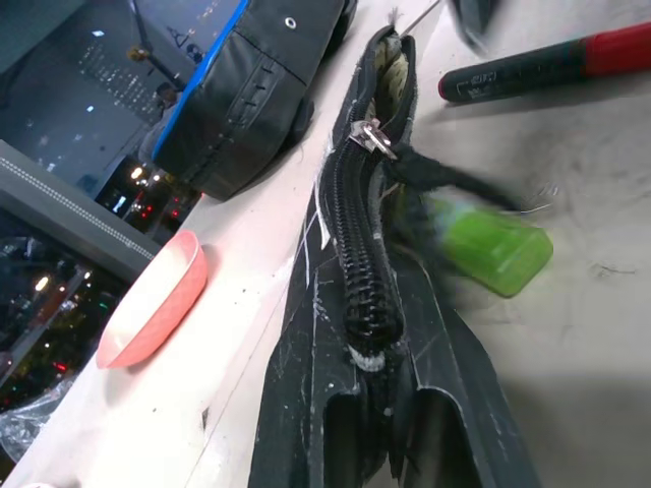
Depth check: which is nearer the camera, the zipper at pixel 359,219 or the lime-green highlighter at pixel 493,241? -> the zipper
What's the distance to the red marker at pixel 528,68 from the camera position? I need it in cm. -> 18.9 centimetres
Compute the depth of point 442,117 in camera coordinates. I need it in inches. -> 9.6 inches
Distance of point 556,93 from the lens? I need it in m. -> 0.181 metres
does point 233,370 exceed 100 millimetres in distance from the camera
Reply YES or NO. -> YES
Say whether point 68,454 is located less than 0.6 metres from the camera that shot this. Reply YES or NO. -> YES
